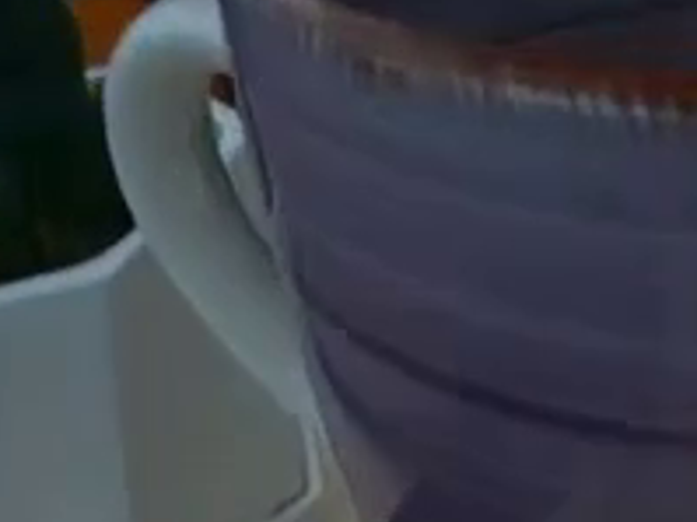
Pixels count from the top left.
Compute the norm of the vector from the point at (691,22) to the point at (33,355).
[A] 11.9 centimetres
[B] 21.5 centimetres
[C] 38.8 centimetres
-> [B] 21.5 centimetres
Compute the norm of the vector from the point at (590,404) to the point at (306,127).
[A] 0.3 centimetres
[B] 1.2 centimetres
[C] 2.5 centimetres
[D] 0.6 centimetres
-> [C] 2.5 centimetres
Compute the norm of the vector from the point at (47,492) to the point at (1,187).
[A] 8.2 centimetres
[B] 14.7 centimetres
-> [A] 8.2 centimetres
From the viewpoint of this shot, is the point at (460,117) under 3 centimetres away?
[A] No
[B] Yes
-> [A] No
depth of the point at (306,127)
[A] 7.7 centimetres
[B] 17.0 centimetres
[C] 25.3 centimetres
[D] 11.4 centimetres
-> [A] 7.7 centimetres
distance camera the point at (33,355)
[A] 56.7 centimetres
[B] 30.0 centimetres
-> [B] 30.0 centimetres
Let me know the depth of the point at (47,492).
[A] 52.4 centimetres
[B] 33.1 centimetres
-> [B] 33.1 centimetres
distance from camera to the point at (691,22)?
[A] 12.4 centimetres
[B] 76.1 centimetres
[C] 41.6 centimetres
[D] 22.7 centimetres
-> [A] 12.4 centimetres
